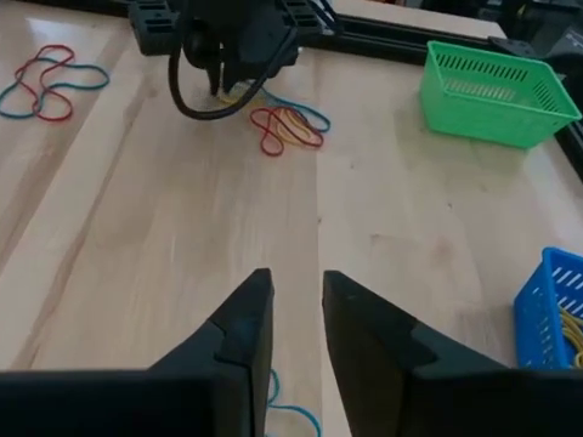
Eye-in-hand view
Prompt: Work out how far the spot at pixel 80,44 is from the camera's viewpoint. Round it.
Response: Approx. 45 centimeters.

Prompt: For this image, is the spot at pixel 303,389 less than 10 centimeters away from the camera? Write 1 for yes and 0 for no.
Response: 0

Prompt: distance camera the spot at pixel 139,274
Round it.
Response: Approx. 29 centimeters.

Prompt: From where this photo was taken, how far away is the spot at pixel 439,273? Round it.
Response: Approx. 34 centimeters.

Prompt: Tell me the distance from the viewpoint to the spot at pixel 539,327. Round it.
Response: Approx. 28 centimeters.

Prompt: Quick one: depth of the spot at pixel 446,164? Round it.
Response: Approx. 44 centimeters.

